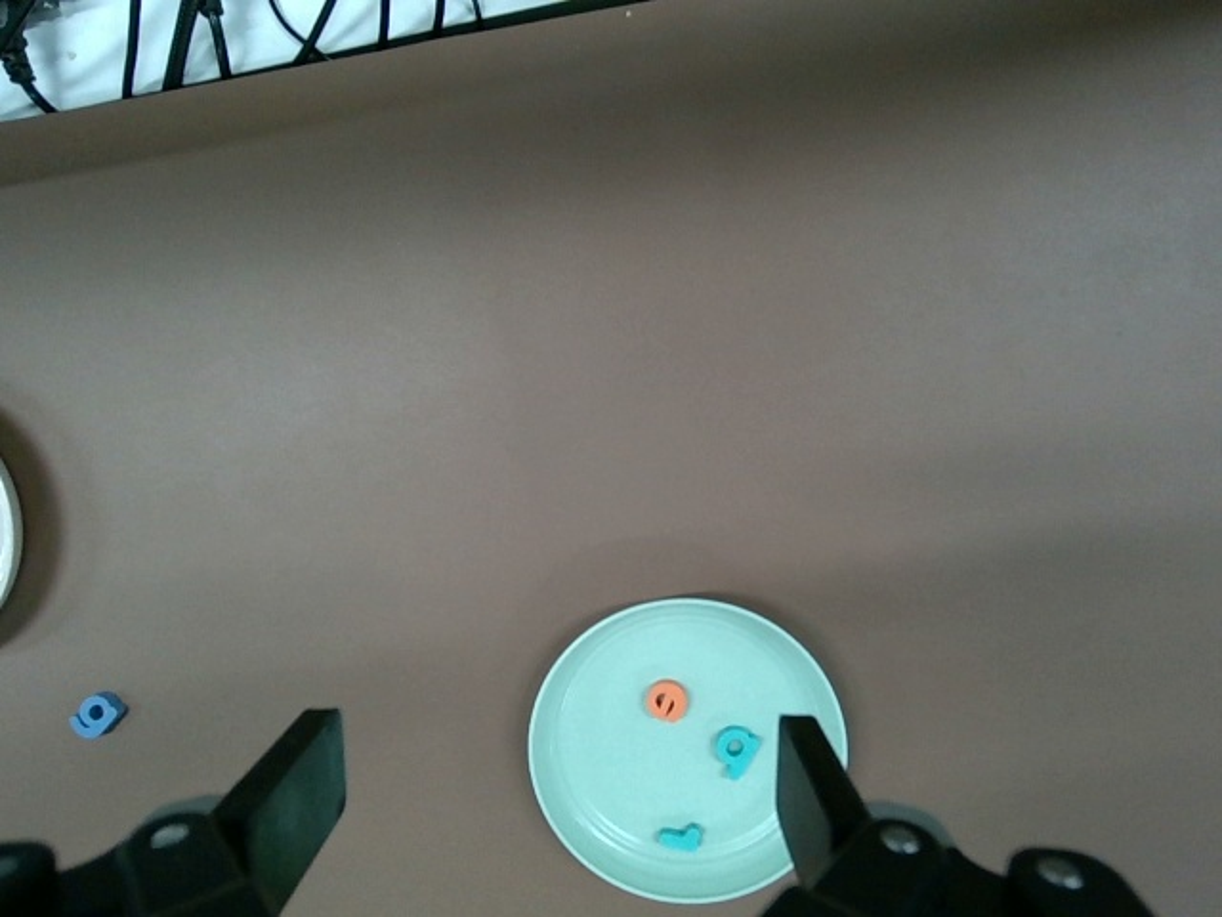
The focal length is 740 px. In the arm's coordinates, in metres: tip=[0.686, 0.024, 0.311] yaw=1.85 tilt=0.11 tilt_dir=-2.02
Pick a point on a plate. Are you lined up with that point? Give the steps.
Plate: at (634, 784)
Where the gripper would land: (635, 533)
Offset right in the picture ≈ -0.004 m
Offset up in the picture ≈ -0.165 m
Picture right, in the arm's axes = (cos(yaw), sin(yaw)) = (cos(1.85), sin(1.85)) = (-0.276, 0.961)
Picture up, in the arm's axes = (-sin(yaw), cos(yaw)) = (-0.961, -0.276)
Move = offset right × picture right + offset up × picture up = -0.004 × (-0.276, 0.961) + (-0.165) × (-0.961, -0.276) = (0.160, 0.042) m
New position = tip + move = (0.686, 0.024) + (0.160, 0.042) = (0.846, 0.066) m
Distance to move = √(0.160² + 0.042²) = 0.165 m
Lined up (within 0.02 m)? 0.165 ≥ 0.02, so no
